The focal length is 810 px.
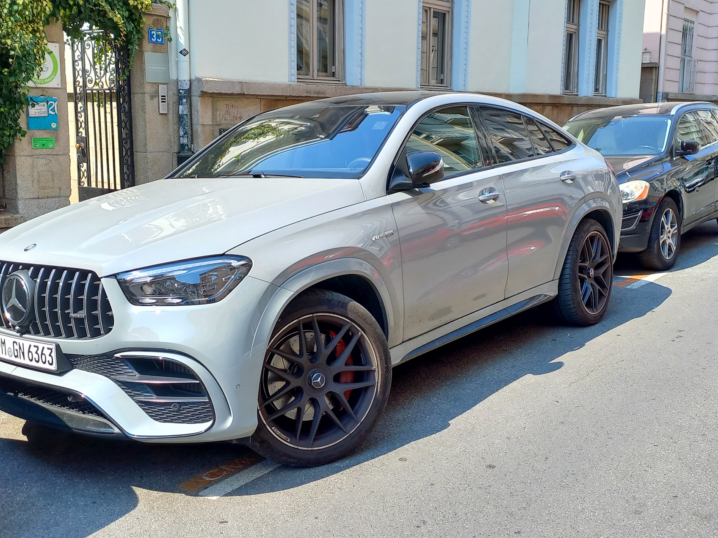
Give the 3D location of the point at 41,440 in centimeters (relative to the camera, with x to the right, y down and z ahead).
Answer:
(-166, 90, 422)

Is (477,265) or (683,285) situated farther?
(683,285)

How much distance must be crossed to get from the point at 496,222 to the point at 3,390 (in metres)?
2.88

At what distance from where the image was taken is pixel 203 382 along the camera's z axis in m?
3.32

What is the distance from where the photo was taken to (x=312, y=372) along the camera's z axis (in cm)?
373

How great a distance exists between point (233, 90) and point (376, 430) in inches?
255

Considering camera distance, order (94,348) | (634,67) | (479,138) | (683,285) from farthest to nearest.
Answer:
(634,67), (683,285), (479,138), (94,348)

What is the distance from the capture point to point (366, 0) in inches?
469

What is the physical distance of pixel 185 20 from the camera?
9329 millimetres

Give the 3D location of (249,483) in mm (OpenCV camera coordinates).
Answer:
(-496, 972, 3708)

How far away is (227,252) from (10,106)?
194 inches

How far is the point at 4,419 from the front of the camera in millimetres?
4574

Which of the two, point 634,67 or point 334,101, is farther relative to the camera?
point 634,67

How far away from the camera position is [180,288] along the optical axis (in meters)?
3.33

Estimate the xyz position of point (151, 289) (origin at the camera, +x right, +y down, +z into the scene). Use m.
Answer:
(-0.85, 0.08, 3.33)

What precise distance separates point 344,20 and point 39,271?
919cm

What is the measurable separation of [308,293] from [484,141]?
6.75ft

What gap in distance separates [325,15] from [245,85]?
2.49 m

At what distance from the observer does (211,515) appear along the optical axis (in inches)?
135

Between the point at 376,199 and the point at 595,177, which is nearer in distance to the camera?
the point at 376,199

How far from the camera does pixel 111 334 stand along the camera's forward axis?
333 centimetres

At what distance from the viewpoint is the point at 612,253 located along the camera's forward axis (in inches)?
249

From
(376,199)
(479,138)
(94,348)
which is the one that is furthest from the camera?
(479,138)
